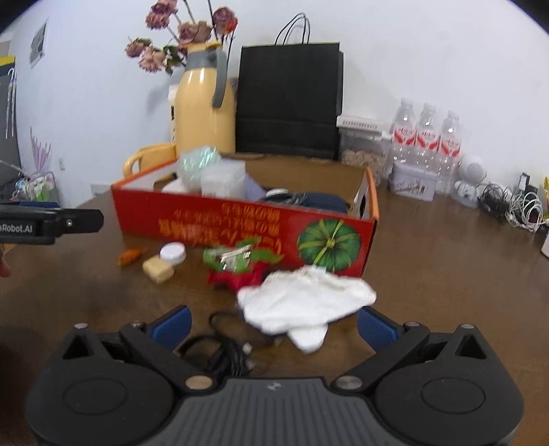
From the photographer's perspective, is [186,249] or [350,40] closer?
[186,249]

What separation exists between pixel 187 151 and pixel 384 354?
335 mm

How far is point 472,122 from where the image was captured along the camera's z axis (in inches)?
18.30

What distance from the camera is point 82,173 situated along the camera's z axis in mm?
1083

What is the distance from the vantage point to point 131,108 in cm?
79.6

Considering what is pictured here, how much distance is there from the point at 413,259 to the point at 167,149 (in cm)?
53.4

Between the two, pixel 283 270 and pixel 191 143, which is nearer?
pixel 283 270

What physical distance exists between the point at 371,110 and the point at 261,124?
291 mm

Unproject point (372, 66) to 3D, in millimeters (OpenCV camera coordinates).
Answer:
(250, -469, 502)

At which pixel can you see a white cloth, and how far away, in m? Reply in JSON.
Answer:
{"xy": [305, 298], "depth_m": 0.204}

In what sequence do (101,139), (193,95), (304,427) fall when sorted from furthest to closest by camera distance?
(101,139) → (193,95) → (304,427)

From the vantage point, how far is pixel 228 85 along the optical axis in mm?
472

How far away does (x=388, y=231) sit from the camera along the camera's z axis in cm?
35.5

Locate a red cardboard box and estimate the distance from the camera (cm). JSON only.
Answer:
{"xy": [240, 226], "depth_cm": 25.5}

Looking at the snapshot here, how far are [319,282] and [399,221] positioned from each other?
24.1 centimetres

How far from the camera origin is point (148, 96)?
0.75 meters

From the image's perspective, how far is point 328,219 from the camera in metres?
0.22

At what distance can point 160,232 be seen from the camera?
0.974 ft

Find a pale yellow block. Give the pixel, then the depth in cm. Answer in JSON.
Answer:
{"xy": [158, 269], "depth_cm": 23.8}

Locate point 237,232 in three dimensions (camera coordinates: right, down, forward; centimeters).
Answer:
(-3.9, -1.5, 26.0)

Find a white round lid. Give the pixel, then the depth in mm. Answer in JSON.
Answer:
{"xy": [172, 253], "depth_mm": 268}

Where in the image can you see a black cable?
[219,353]
